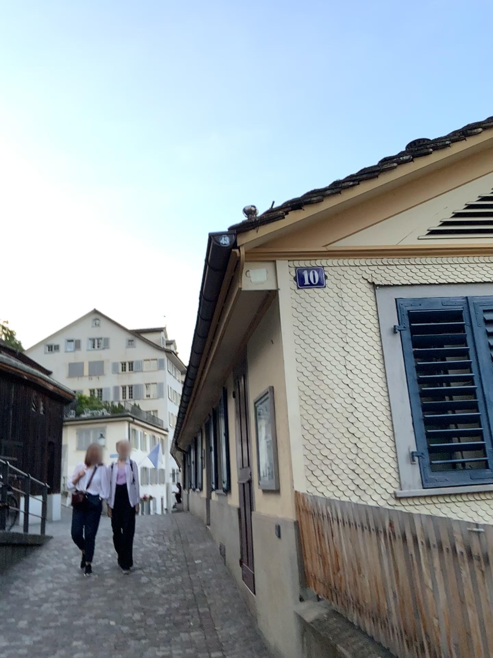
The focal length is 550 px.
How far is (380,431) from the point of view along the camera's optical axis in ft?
11.7

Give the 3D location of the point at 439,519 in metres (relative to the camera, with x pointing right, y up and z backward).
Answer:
(0.62, -0.63, -1.75)

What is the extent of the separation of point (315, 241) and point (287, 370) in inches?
38.5

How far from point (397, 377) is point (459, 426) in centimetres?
55

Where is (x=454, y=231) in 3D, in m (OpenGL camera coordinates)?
(1.52, 0.66, -3.99)

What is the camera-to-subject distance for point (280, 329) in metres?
3.69

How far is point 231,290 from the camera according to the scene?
4.18m

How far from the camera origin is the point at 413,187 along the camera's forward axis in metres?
4.12

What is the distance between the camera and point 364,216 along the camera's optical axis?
402cm

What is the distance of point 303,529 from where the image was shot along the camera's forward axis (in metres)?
3.24

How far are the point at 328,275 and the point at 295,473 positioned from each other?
138cm

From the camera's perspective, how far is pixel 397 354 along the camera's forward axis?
3.71 meters

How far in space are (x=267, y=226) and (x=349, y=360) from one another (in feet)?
3.49

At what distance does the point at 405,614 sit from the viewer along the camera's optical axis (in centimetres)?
196

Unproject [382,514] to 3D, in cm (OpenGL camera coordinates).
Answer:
(53, -74, -211)

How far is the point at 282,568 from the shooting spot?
3441mm

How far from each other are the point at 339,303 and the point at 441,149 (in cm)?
137
